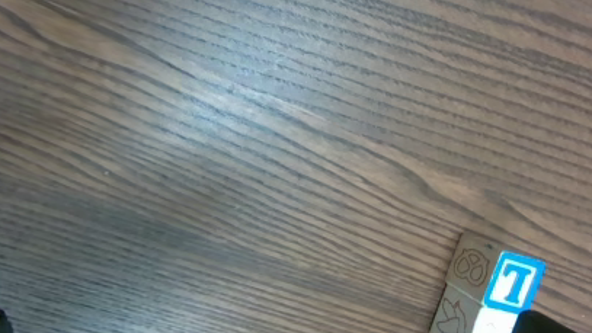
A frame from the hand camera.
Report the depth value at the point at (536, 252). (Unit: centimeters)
Estimated at 28.9 cm.

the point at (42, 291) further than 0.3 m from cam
No.

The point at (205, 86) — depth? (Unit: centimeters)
Approximately 20.9 cm.

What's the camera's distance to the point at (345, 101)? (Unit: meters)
Somewhere near 0.233 m.

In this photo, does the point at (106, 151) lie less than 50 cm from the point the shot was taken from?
Yes.

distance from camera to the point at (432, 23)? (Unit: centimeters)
24.2 cm.

